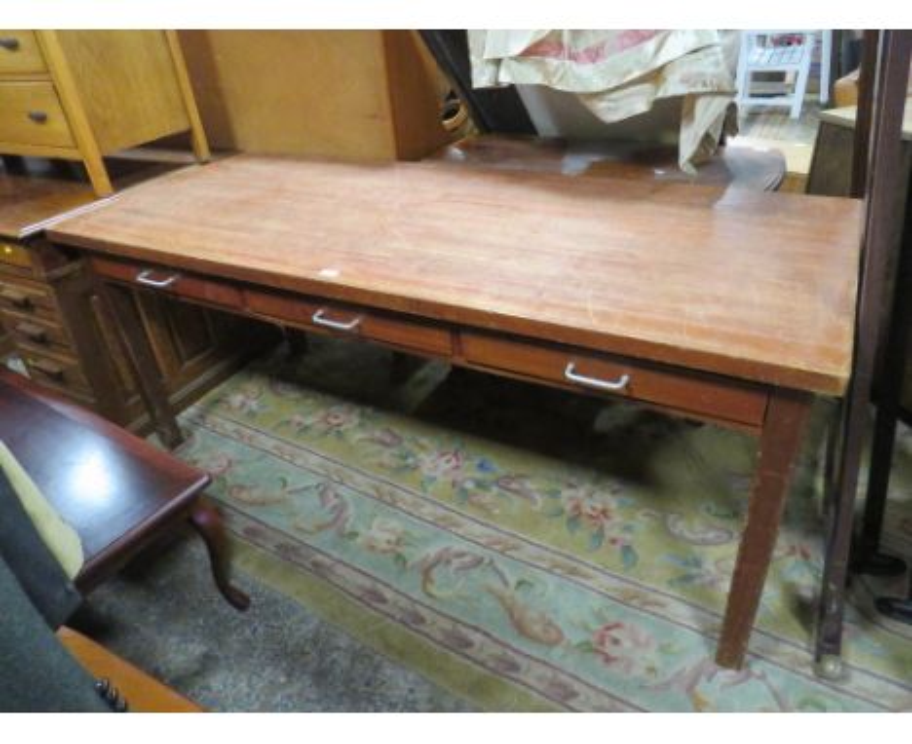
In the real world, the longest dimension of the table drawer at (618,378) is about fifty-six centimetres.
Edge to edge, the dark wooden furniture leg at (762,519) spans six centimetres.
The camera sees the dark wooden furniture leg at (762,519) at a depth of one hundred fifty-nine centimetres.
